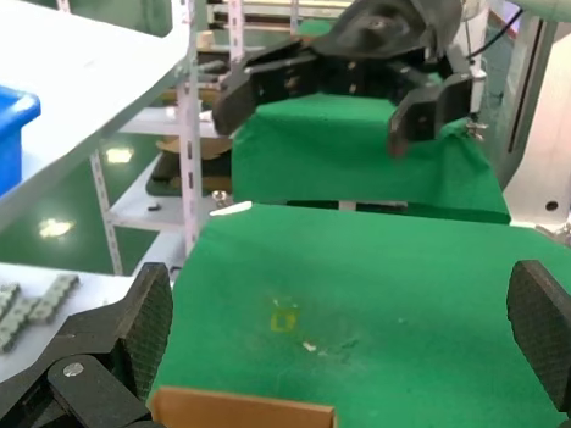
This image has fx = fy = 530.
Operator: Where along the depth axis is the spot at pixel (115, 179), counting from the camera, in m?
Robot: 2.723
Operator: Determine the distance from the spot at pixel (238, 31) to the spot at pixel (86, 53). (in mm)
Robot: 749
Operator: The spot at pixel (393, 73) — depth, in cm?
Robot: 32.4
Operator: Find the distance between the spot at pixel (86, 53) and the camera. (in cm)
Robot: 67.5
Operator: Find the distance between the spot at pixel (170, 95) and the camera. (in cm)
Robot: 165.9
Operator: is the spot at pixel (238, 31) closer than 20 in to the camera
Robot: no
